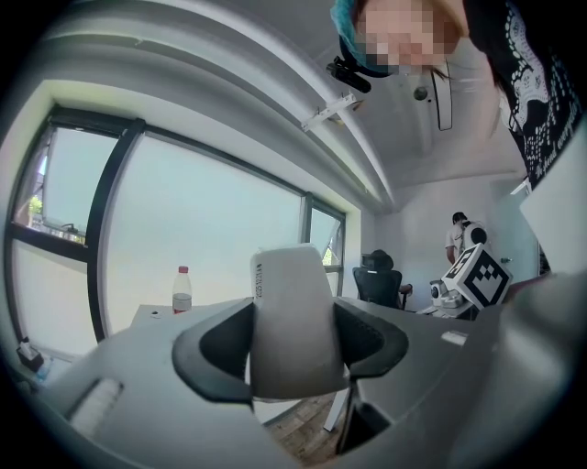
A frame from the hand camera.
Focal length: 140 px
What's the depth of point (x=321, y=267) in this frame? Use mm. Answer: roughly 105 millimeters
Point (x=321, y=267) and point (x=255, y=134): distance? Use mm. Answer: roughly 1012 millimeters
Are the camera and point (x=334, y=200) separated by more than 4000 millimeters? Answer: no
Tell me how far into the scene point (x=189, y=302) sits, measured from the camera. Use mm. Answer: roughly 353 millimeters
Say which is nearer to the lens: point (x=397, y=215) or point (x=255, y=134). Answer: point (x=255, y=134)
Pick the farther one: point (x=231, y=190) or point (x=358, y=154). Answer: point (x=358, y=154)
